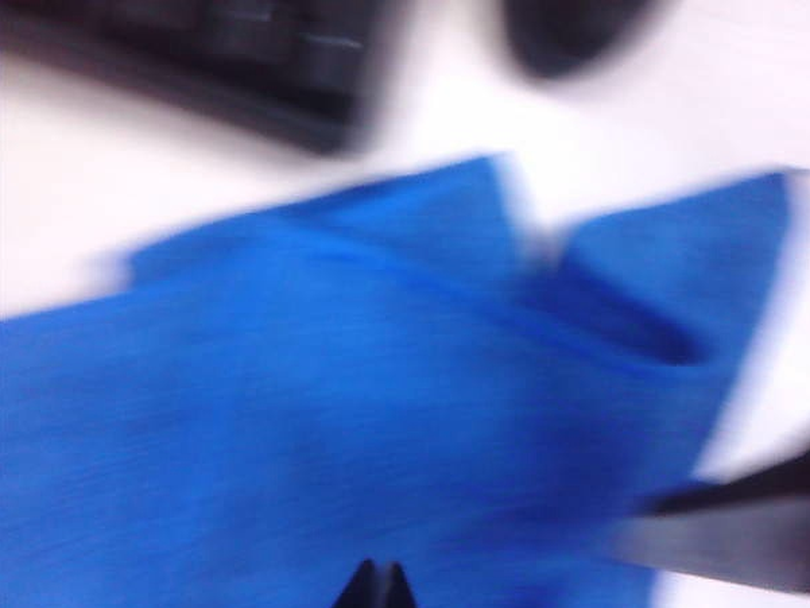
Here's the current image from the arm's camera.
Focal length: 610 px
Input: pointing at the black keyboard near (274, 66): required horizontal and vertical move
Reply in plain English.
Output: Lining the jaws up with the black keyboard requires a translation of 27 millimeters left and 64 millimeters up.
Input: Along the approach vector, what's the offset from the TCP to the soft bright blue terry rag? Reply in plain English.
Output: The soft bright blue terry rag lies ahead of the gripper tips, along the gripper axis, by 75 millimeters.
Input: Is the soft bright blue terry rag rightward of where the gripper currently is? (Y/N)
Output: N
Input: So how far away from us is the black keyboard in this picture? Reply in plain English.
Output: Along the camera's viewing axis, the black keyboard is 133 millimeters out.
